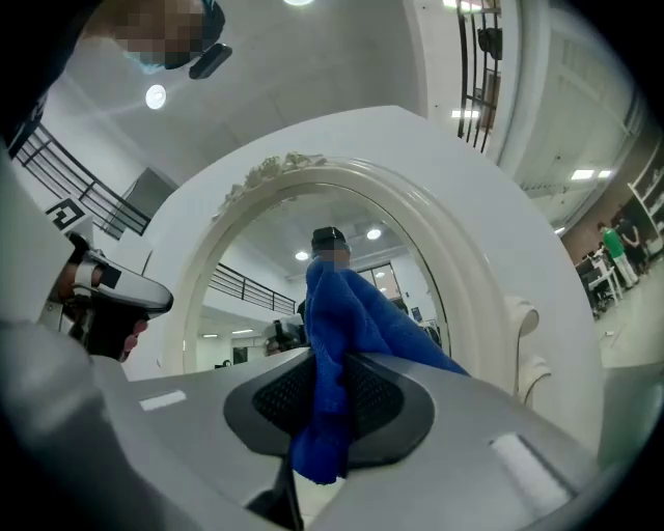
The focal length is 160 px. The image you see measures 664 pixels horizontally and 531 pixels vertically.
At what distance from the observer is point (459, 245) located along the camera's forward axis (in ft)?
0.43

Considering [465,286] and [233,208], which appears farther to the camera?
[233,208]

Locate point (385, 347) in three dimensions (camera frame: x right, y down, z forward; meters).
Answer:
(0.036, 0.053, 0.096)

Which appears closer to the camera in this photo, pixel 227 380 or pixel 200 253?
pixel 227 380

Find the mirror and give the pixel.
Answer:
[259,301]

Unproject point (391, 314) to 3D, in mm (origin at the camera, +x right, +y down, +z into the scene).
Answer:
(41, 32, 102)

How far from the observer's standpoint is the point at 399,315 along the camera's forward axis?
0.10 meters

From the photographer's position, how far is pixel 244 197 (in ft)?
1.07

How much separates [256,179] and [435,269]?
390mm

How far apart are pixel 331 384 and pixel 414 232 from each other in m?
0.17

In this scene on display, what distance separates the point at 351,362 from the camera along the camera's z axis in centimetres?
9.0

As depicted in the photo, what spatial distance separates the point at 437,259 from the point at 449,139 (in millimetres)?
382

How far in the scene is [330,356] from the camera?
9.6cm

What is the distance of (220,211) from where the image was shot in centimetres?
32.6

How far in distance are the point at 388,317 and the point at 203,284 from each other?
41.5 cm

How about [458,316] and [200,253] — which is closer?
[458,316]

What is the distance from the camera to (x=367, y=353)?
9.4cm

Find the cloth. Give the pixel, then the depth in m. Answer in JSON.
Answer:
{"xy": [347, 310], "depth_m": 0.098}

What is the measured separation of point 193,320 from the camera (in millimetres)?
281
